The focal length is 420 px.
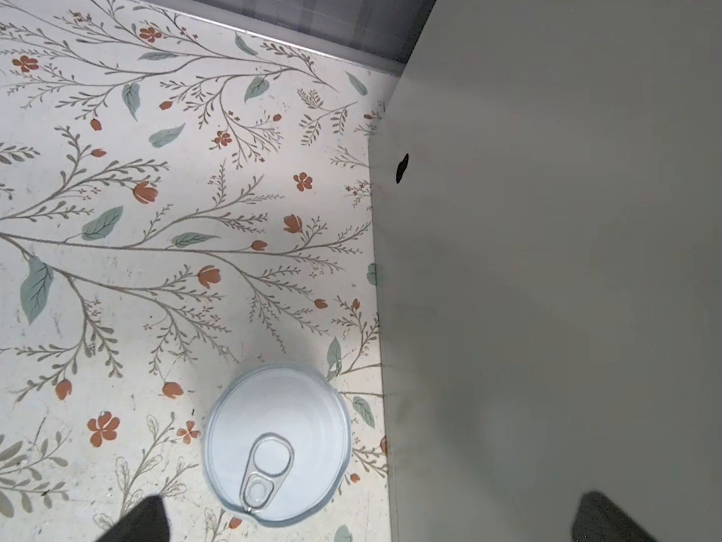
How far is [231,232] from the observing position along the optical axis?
31.4cm

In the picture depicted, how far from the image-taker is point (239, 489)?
19.9 cm

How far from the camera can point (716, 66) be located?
0.106 meters

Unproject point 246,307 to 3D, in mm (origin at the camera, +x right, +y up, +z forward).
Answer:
(-80, -24, 296)

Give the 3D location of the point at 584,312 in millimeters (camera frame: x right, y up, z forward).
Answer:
(75, -13, 139)

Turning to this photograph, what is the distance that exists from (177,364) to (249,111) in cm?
20.7

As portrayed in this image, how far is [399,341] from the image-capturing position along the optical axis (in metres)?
0.283

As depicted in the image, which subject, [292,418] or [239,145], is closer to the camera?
[292,418]

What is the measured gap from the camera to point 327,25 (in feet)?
1.474

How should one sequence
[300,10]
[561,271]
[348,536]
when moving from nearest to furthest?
[561,271] → [348,536] → [300,10]

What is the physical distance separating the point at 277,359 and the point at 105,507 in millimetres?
119

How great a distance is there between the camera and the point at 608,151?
0.445ft

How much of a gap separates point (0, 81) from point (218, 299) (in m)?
0.213

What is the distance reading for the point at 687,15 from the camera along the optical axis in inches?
4.49

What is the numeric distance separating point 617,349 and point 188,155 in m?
0.311

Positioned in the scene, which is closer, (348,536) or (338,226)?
(348,536)

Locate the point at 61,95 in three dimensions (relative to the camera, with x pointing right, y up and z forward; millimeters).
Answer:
(-219, 120, 315)

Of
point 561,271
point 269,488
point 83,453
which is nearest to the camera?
point 561,271

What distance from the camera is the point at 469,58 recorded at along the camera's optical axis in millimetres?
226

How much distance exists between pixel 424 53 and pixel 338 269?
155 mm

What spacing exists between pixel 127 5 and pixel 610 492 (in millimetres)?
457

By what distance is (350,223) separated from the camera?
0.350 metres
